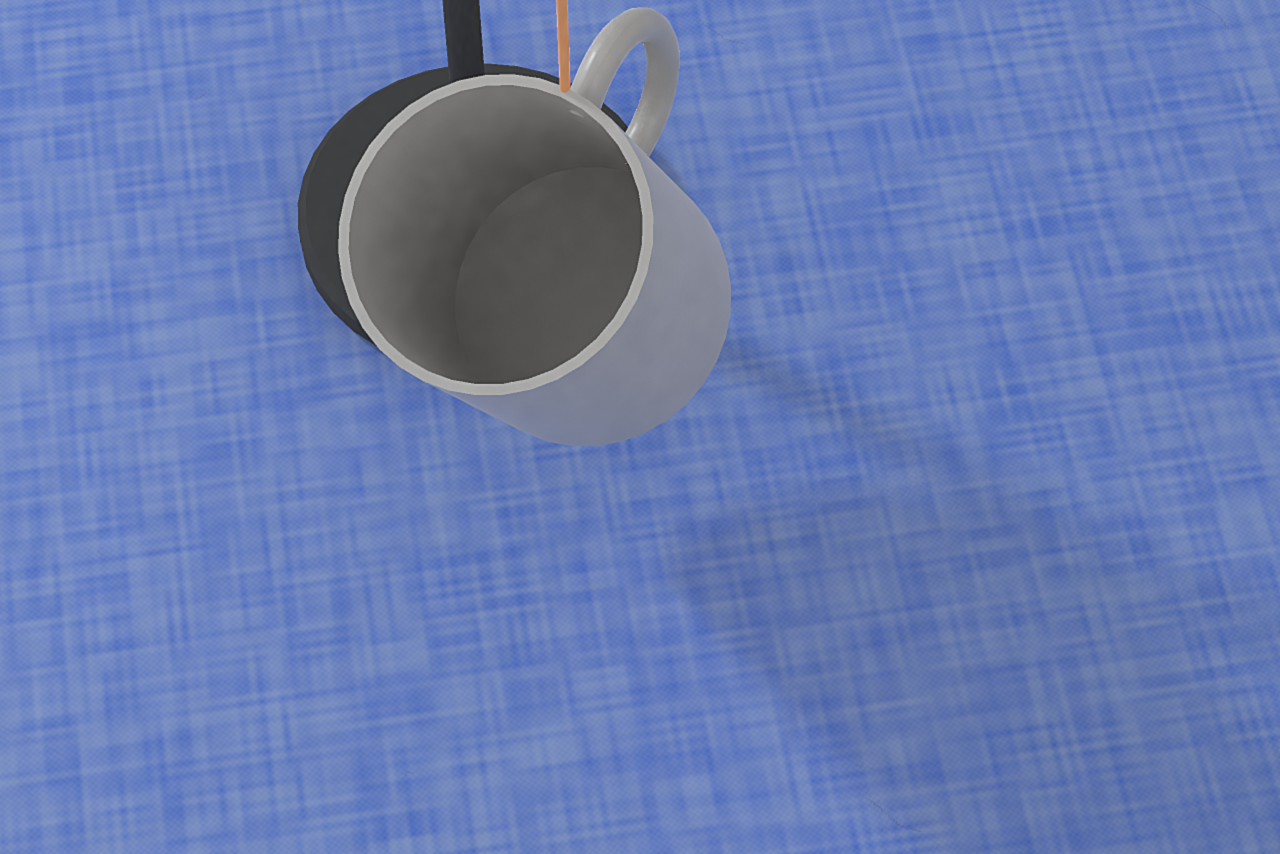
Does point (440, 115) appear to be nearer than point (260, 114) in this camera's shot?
Yes

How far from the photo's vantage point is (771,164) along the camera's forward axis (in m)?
1.060

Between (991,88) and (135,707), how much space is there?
14.49 inches

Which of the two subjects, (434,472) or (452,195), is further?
(434,472)

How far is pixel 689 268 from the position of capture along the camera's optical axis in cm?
88.5

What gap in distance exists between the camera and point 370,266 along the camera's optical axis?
0.875 meters

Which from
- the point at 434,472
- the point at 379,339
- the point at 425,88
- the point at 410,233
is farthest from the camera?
the point at 425,88

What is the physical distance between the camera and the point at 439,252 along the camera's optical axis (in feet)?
3.079

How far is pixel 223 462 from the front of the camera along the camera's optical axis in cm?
99.8

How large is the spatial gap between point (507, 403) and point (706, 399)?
0.163m

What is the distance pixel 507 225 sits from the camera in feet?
3.149

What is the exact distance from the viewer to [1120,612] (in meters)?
0.969

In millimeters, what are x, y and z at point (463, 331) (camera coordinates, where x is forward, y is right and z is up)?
(958, -55, 30)

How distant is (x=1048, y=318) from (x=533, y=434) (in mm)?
194

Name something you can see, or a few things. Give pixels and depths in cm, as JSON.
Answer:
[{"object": "mug", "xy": [540, 249], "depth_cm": 95.6}]

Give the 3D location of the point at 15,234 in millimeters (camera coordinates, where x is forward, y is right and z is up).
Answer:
(1046, -212, 65)

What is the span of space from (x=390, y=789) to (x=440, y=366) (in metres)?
0.133

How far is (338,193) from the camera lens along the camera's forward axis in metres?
1.037
